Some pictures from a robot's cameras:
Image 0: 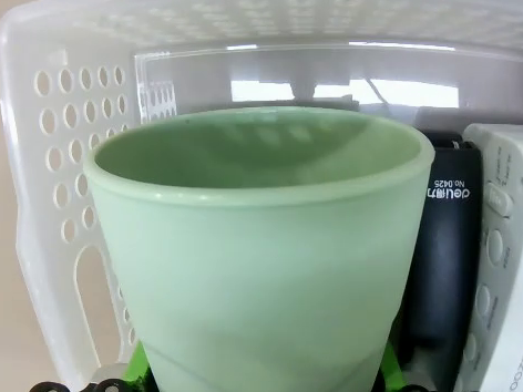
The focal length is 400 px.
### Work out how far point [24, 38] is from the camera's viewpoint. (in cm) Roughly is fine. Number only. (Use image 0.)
9

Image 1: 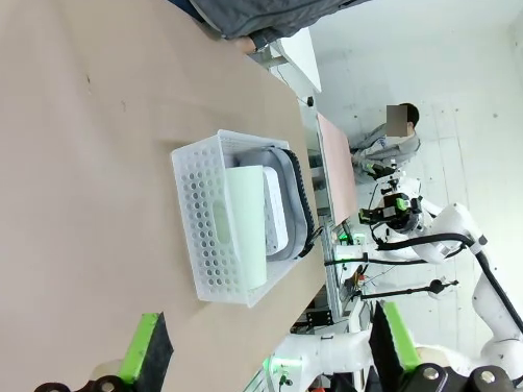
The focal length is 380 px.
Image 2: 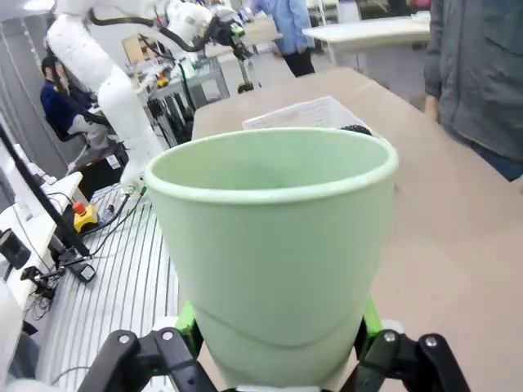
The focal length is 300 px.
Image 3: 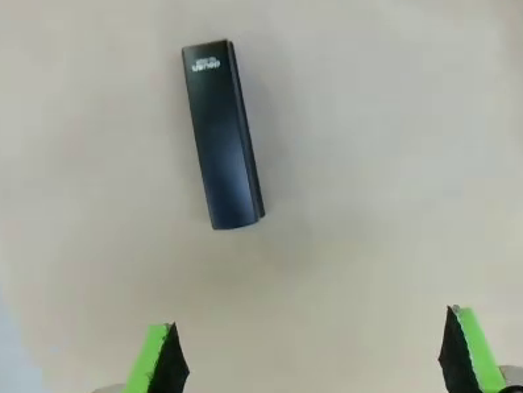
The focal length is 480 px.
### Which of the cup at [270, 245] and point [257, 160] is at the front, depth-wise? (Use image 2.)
cup at [270, 245]

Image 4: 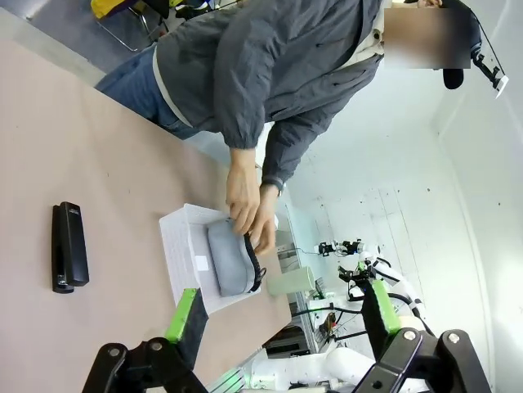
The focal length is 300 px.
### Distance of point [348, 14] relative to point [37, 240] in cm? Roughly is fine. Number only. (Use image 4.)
73

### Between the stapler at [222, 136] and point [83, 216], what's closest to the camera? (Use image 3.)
stapler at [222, 136]

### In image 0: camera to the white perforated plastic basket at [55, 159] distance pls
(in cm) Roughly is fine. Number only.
11

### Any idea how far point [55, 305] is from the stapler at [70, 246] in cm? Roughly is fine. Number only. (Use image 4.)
9

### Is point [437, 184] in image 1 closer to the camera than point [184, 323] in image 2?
No.

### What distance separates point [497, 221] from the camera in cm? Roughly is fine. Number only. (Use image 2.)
35

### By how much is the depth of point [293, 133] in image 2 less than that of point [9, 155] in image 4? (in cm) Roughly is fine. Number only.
17

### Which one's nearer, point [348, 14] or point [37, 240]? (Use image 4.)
point [37, 240]

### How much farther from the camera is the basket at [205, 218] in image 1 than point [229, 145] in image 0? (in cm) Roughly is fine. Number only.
33

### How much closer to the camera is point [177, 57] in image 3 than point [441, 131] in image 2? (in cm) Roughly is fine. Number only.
24

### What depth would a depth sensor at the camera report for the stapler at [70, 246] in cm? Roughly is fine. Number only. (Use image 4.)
32

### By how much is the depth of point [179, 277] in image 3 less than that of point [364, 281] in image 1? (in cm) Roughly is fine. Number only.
242

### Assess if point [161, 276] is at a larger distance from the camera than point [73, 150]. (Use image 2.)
No.

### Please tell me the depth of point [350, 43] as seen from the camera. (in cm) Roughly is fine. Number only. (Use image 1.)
349

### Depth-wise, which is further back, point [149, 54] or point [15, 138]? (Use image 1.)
point [149, 54]

